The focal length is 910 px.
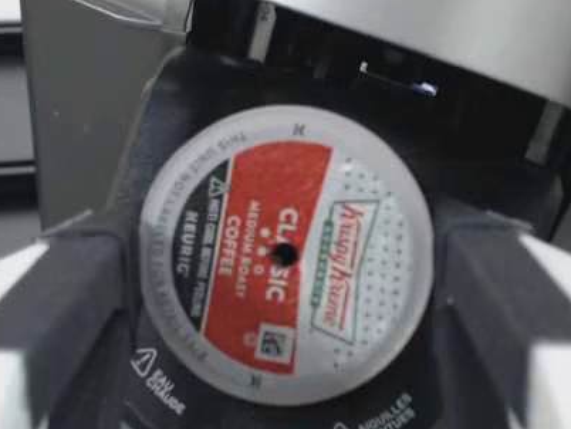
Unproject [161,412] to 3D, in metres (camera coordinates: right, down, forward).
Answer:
(-0.026, 0.042, 0.191)

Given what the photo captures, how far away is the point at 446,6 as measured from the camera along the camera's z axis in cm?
15.5

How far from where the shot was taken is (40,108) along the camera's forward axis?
298mm

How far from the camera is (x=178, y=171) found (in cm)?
12.0

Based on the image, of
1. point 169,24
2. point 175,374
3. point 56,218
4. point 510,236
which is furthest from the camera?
point 56,218

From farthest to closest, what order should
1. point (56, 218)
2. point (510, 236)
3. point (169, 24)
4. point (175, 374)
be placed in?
point (56, 218)
point (169, 24)
point (175, 374)
point (510, 236)

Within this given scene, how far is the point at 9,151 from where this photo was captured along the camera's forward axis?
0.598 metres

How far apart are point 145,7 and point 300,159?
0.484 ft

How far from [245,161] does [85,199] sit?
205 mm

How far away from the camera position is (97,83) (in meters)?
0.277

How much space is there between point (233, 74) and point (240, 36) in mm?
11

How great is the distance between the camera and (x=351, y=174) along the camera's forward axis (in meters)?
0.118

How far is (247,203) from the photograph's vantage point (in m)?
0.120

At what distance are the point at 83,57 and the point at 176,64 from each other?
0.086m

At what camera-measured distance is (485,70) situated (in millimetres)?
157

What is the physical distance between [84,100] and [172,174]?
0.570 feet

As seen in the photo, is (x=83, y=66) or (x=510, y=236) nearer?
(x=510, y=236)

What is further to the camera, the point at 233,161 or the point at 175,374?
the point at 175,374

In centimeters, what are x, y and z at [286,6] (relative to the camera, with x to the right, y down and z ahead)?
(0.0, -3.6, 15.8)

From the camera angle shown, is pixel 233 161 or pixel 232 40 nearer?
pixel 233 161

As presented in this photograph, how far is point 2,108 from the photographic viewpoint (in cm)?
63.4

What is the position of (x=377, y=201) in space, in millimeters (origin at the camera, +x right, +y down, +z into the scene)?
(12, -2, 118)
